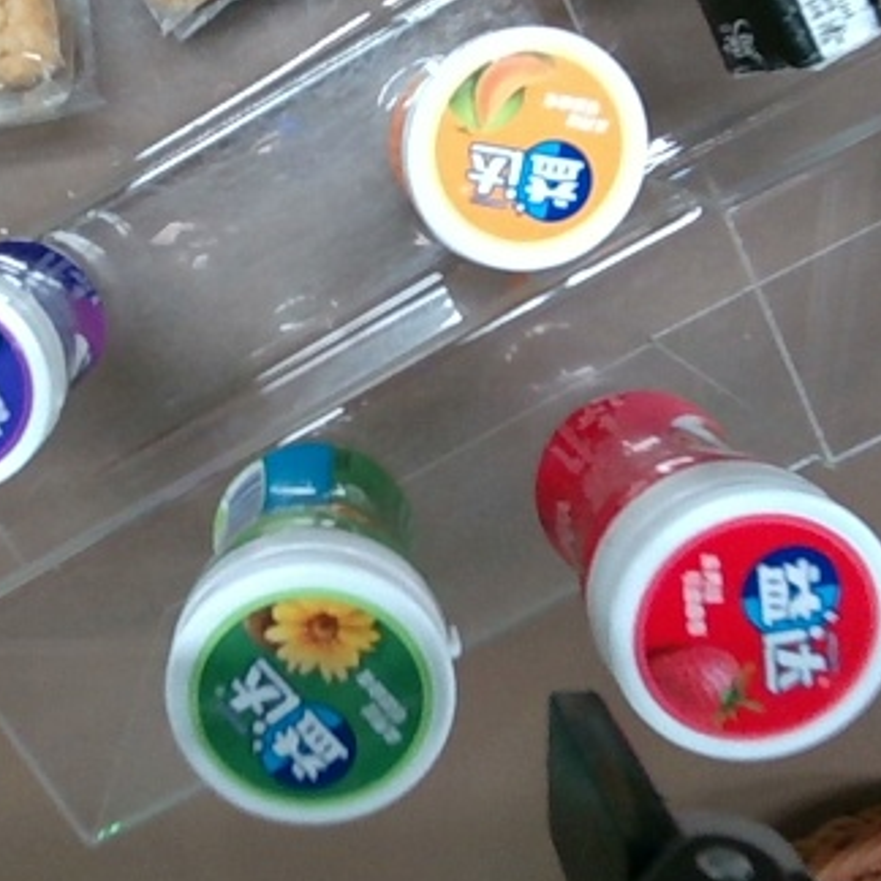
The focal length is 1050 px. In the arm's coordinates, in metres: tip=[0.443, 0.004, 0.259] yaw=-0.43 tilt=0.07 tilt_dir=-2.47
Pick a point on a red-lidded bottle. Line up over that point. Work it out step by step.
Red-lidded bottle: at (740, 607)
Spot straight below the gripper: (269, 600)
Error right in the image ≈ 0.086 m
Error up in the image ≈ -0.003 m
Image right, in the arm's axes = (cos(yaw), sin(yaw)) = (cos(-0.43), sin(-0.43)) = (0.909, -0.417)
Image up, in the arm's axes = (-sin(yaw), cos(yaw)) = (0.417, 0.909)
Move = error right · image right + error up · image up = 0.086 · (0.909, -0.417) + (-0.003) · (0.417, 0.909) = (0.077, -0.039) m
Goal = tip + move = (0.443, 0.004) + (0.077, -0.039) = (0.520, -0.035) m
Length of the move = √(0.077² + (-0.039)²) = 0.086 m
Lined up already (within 0.02 m)? 0.086 ≥ 0.02, so no
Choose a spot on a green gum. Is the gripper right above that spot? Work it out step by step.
Green gum: at (311, 672)
Spot straight below the gripper: (269, 600)
Error right in the image ≈ 0.008 m
Error up in the image ≈ -0.014 m
Image right, in the arm's axes = (cos(yaw), sin(yaw)) = (cos(-0.43), sin(-0.43)) = (0.909, -0.417)
Image up, in the arm's axes = (-sin(yaw), cos(yaw)) = (0.417, 0.909)
Move = error right · image right + error up · image up = 0.008 · (0.909, -0.417) + (-0.014) · (0.417, 0.909) = (0.001, -0.016) m
Goal = tip + move = (0.443, 0.004) + (0.001, -0.016) = (0.444, -0.012) m
Length of the move = √(0.001² + (-0.016)²) = 0.016 m
Lined up (within 0.02 m)? 0.016 < 0.02, so yes
